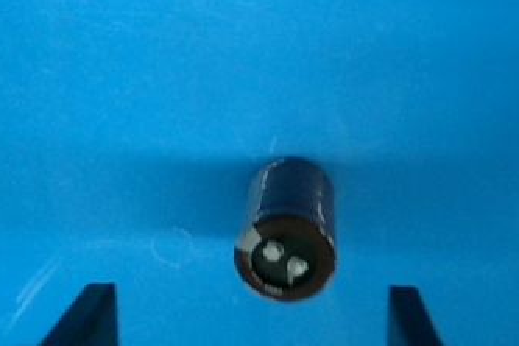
Give your best guess for how wide the capacitor is. Answer in cm. Answer: Looks like 2.6 centimetres.
how far away is the capacitor from the camera in this shot
Answer in cm. Answer: 17.1 centimetres.
